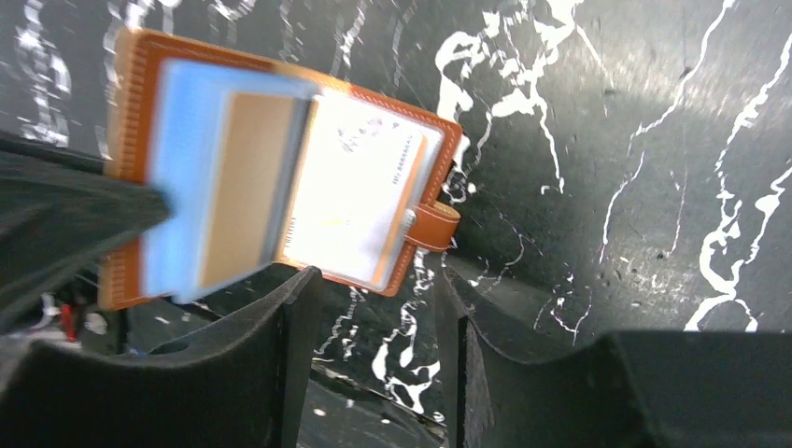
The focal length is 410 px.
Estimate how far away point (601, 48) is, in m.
0.17
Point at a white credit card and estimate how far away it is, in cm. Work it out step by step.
Pixel: (367, 144)
Edge pixels: (297, 173), (405, 205)
Apparent span = sqrt((405 - 297)^2 + (205 - 173)^2) = 113 px
Physical span ≈ 5.1 cm
Depth = focal length * physical span / apparent span = 410 * 5.1 / 113 = 18.5 cm
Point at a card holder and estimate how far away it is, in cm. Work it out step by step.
Pixel: (328, 117)
Edge pixels: (105, 168), (441, 185)
Apparent span = sqrt((441 - 105)^2 + (185 - 168)^2) = 336 px
Physical span ≈ 13.0 cm
Depth = focal length * physical span / apparent span = 410 * 13.0 / 336 = 15.9 cm
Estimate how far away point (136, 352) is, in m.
0.35
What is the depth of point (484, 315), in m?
0.09
